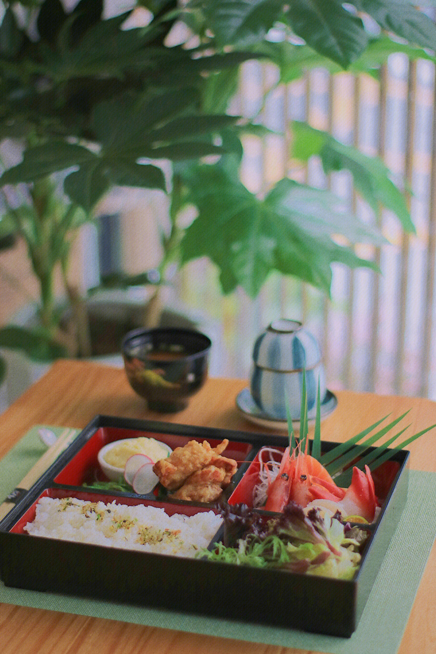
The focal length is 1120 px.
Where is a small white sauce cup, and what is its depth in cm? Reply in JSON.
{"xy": [112, 469], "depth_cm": 108.3}
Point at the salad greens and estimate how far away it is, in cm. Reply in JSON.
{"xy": [289, 541], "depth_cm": 93.4}
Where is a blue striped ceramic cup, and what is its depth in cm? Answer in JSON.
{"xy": [286, 369], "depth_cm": 118.4}
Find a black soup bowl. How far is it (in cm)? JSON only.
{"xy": [166, 365], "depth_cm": 120.7}
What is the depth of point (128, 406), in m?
1.28
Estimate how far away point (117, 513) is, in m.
0.99
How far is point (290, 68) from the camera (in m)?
1.45
